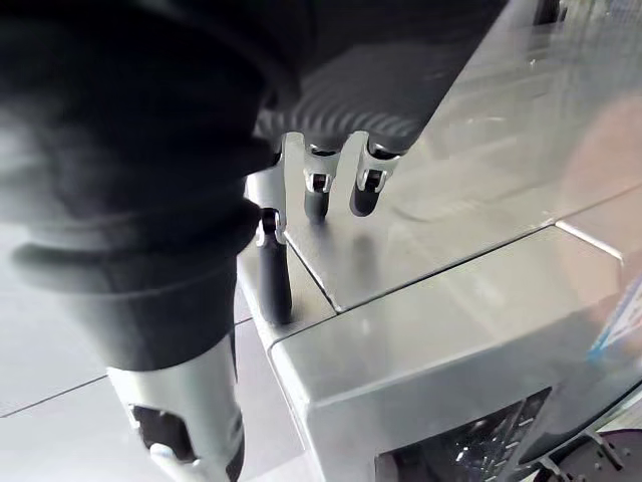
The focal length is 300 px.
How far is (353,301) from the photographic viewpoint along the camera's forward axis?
0.146 m

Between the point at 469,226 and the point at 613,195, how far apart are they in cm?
9.1

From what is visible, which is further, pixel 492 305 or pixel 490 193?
pixel 490 193

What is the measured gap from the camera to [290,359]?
5.18 inches

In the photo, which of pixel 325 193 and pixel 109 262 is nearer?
pixel 109 262

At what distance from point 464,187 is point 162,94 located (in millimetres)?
202

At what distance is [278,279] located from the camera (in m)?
0.136

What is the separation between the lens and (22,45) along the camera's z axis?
0.031 meters

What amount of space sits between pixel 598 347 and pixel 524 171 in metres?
0.115

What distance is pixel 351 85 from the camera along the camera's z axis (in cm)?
6.4

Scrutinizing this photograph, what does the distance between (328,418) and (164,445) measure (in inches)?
2.76

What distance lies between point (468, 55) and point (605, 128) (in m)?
0.268

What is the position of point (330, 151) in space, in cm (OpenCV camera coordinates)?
(0.9, -5.0, 14.8)

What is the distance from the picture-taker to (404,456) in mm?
155

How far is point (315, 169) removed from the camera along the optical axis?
0.518 ft

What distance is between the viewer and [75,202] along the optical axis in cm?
4.1

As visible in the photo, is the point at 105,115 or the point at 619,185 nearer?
the point at 105,115

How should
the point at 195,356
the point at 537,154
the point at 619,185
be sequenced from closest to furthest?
1. the point at 195,356
2. the point at 619,185
3. the point at 537,154

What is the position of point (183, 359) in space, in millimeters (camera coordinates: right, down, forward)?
(-26, 21, 61)

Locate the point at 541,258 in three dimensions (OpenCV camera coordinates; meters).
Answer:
(0.114, 0.002, 0.151)

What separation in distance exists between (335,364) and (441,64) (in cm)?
10.9

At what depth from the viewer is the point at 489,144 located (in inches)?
9.31

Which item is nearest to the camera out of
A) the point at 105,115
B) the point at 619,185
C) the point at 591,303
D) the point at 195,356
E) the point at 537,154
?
the point at 105,115
